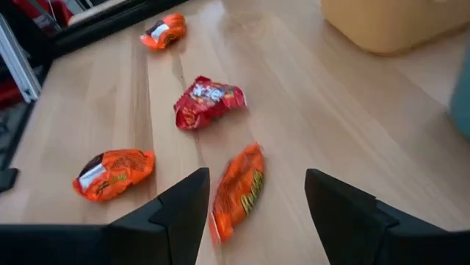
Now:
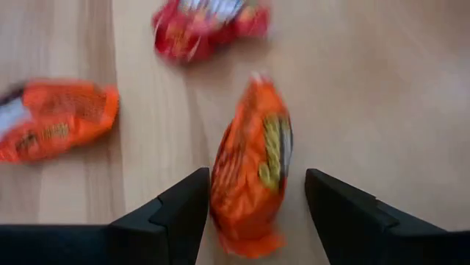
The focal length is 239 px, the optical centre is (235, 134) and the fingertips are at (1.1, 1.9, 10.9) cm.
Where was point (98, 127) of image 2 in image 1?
[143, 174]
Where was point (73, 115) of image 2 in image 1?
[129, 168]
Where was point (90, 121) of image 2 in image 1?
[139, 170]
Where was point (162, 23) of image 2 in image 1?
[180, 107]
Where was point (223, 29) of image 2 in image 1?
[216, 106]
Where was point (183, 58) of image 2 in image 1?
[193, 127]
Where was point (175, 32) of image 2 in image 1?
[187, 112]
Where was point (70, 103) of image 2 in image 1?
[128, 161]
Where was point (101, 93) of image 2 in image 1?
[145, 154]
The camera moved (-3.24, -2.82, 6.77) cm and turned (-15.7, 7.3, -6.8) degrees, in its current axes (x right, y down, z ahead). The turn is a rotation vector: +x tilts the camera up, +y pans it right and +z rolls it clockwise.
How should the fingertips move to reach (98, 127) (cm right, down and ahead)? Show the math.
Match in image 1: (143, 174)
Lens distortion: small
With the camera's turn undone = (143, 174) rotated by (15.7, -7.3, 6.8) degrees = (106, 95)
Shift in y = 95 - 127 = -32 px
Pixels from centre = 95 - 134 = -39 px
Depth = (focal length * move down - pixels from centre * move ahead) / shift = (239 * (-2.82) - (-39) * 6.77) / (-32) = (-673.98 - (-264.03)) / (-32) = -409.95 / (-32) = 12.8 cm
Right of the camera = (x - centre x) * depth / focal length = (98 - 235) * 12.8 / 239 = -7.3 cm
Down from the camera = (y - centre y) * depth / focal length = (127 - 134) * 12.8 / 239 = -0.4 cm
From the fingertips = (right, down, depth) - fingertips = (-7.3, -0.4, 12.8) - (1.1, 1.9, 10.9) = (-8.4, -2.3, 1.9) cm
Between the fingers? no
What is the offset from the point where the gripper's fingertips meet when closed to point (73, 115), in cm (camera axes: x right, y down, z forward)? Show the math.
Match in image 1: (129, 168)
Lens distortion: small
With the camera's turn undone = (129, 168) rotated by (15.7, -7.3, 6.8) degrees = (90, 86)
Shift in y = 86 - 115 = -29 px
Pixels from centre = 86 - 134 = -48 px
Depth = (focal length * move down - pixels from centre * move ahead) / shift = (239 * (-2.82) - (-48) * 6.77) / (-29) = (-673.98 - (-324.96)) / (-29) = -349.02 / (-29) = 12.0 cm
Right of the camera = (x - centre x) * depth / focal length = (73 - 235) * 12.0 / 239 = -8.1 cm
Down from the camera = (y - centre y) * depth / focal length = (115 - 134) * 12.0 / 239 = -1.0 cm
From the fingertips = (right, down, depth) - fingertips = (-8.1, -1.0, 12.0) - (1.1, 1.9, 10.9) = (-9.2, -2.9, 1.1) cm
Between the fingers? no
